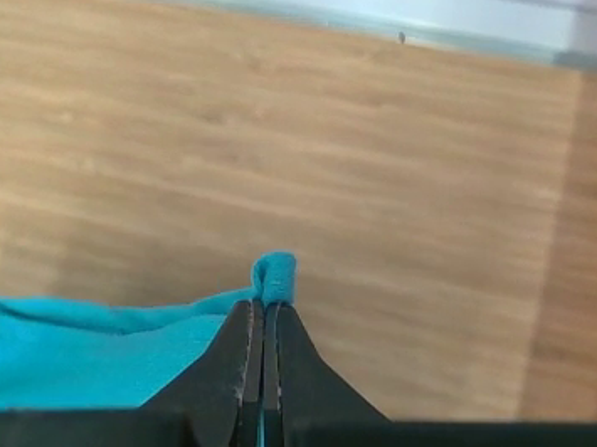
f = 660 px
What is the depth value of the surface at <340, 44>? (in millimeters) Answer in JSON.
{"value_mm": 299}
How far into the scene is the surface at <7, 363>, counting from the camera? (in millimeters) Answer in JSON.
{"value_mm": 242}
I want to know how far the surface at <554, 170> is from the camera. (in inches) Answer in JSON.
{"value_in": 11.0}
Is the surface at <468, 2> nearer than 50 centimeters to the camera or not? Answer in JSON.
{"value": true}
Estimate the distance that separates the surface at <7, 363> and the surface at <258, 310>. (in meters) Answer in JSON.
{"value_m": 0.147}
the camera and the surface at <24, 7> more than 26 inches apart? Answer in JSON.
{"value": false}
